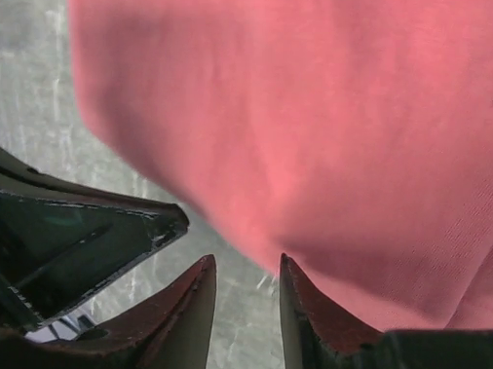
would 20 mm of forward travel leave the gripper short of the red cloth at [367, 131]
[A] Yes [B] No
-> A
how far is the red cloth at [367, 131] off the gripper centerline, left or right?
[A] right: 48 mm [B] left: 48 mm
-> A
